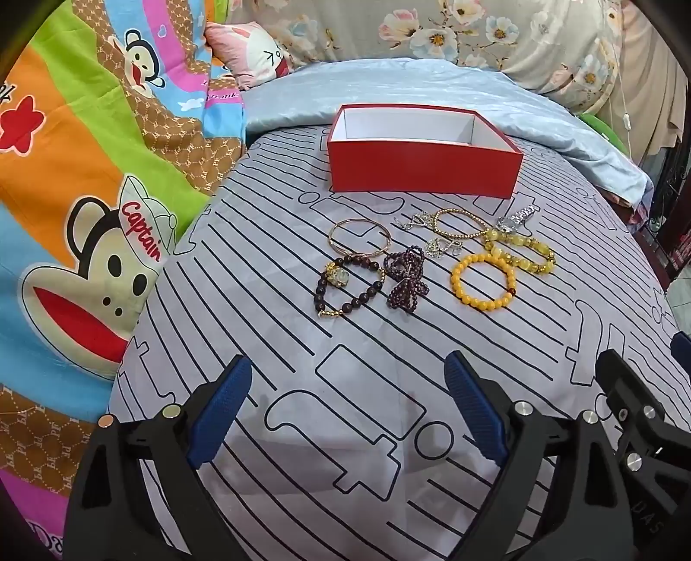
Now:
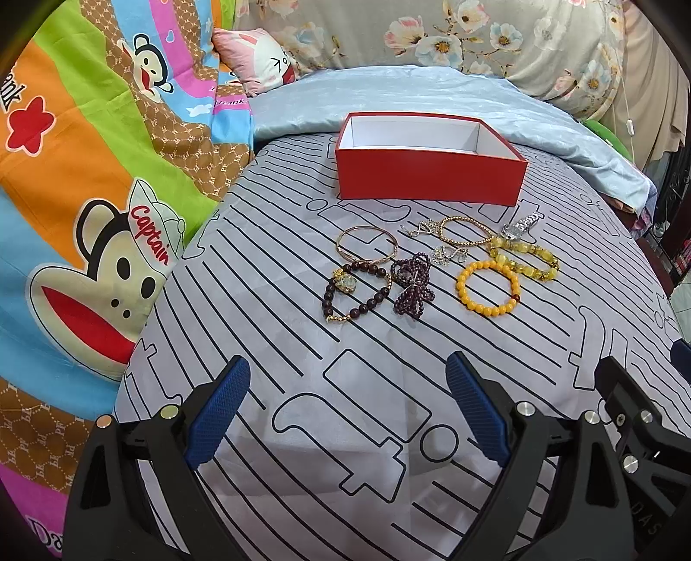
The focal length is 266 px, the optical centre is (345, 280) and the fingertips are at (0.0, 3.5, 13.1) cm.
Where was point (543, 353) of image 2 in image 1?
[540, 348]
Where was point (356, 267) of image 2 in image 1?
[349, 260]
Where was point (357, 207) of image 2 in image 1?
[350, 199]
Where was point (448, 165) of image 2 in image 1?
[443, 157]
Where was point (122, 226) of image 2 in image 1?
[112, 223]
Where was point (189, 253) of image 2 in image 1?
[180, 249]
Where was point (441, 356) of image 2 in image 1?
[436, 351]
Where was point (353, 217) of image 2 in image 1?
[345, 210]
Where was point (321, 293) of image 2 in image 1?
[313, 288]
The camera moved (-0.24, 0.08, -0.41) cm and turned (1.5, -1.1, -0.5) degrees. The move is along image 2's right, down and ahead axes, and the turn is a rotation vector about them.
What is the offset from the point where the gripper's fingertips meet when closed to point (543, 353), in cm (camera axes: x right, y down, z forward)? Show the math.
Match in image 1: (540, 348)
Lens distortion: too large to triangulate
Estimated depth: about 16.6 cm
Right of the camera: about 16.1 cm
Down from the camera: about 6.0 cm
From the fingertips = (right, down, depth) - fingertips = (16.1, 6.0, 16.6) - (0.0, 3.5, 13.1) = (16.1, 2.5, 3.5) cm
Would closing now pinch that exact spot? no
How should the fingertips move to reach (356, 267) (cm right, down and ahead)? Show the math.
Match in image 1: (349, 260)
Lens distortion: small
Without the rotation = (349, 260) rotated by (-1.5, 1.1, 0.5) degrees = (354, 267)
Shift in x = 354 - 356 = -2 px, too small to triangulate
Estimated depth: about 24.1 cm
Right of the camera = (x - centre x) * depth / focal length = (356 - 345) * 24.1 / 266 = 1.0 cm
Down from the camera = (y - centre y) * depth / focal length = (267 - 280) * 24.1 / 266 = -1.2 cm
From the fingertips = (right, down, depth) - fingertips = (1.0, -1.2, 24.1) - (0.0, 3.5, 13.1) = (1.0, -4.7, 11.0) cm
Would closing now pinch that exact spot? no
